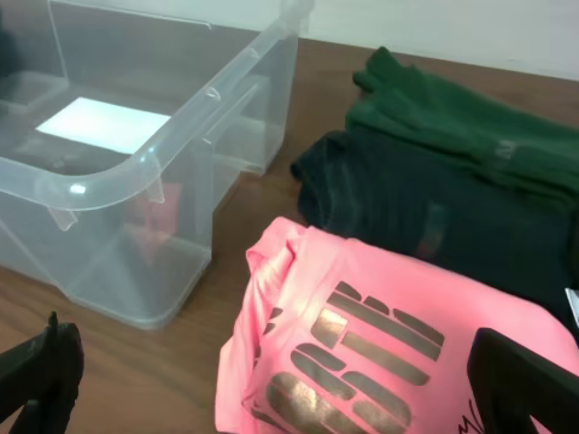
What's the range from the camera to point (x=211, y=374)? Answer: Approximately 226 mm.
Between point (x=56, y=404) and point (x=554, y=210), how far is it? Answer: Approximately 326 mm.
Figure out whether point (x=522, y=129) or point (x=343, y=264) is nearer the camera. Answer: Point (x=343, y=264).
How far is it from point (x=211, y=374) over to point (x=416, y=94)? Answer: Approximately 321 mm.
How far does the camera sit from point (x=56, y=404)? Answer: Approximately 83 mm.
